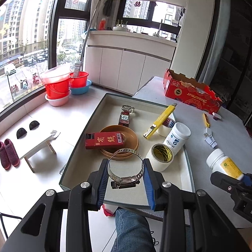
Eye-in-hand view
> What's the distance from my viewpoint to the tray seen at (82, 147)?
0.199 metres.
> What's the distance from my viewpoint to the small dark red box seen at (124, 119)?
0.280 metres.
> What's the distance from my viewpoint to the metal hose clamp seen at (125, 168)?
0.202 metres.
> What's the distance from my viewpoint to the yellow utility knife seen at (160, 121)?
0.270 metres.
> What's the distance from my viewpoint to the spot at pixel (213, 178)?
0.116 metres.
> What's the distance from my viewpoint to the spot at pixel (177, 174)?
0.210 metres.
